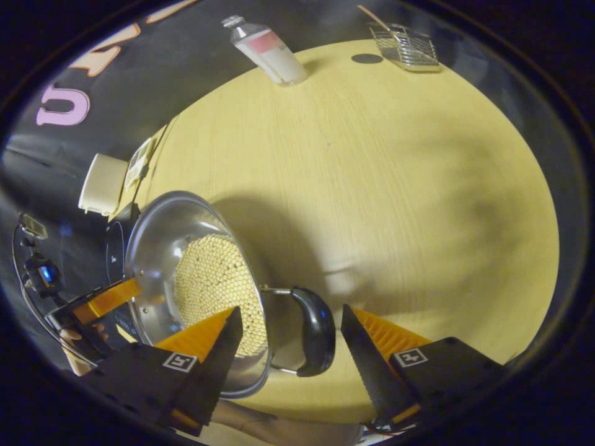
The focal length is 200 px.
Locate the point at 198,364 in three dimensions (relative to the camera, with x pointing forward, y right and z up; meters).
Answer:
(0.057, -0.043, -0.070)

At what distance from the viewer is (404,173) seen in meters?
0.17

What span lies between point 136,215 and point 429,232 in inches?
18.86

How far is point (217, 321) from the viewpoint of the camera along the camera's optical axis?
0.11 m

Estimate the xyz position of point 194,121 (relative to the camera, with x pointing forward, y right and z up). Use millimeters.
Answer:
(358, -235, 271)

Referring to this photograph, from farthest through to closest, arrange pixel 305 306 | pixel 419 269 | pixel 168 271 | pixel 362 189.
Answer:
pixel 168 271 > pixel 362 189 > pixel 419 269 > pixel 305 306

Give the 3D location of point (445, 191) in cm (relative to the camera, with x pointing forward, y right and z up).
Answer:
(14.7, 14.0, 3.5)

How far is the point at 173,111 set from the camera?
387 mm

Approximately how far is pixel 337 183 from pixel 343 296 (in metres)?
0.12

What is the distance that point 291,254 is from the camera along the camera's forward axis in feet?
0.66

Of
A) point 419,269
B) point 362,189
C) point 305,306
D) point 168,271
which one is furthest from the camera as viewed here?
point 168,271

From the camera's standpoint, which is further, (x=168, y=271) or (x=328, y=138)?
(x=168, y=271)

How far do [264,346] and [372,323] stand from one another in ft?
0.47

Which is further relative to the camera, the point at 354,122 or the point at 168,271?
the point at 168,271

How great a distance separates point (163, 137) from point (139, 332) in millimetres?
541

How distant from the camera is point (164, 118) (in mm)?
392

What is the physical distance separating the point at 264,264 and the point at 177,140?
0.40m

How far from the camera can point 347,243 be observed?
18.0 cm

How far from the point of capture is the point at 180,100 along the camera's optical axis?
0.36 m

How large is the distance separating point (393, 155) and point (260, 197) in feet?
0.52

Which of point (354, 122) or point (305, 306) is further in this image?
point (354, 122)

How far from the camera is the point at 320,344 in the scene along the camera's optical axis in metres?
0.10

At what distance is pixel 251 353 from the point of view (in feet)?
0.62
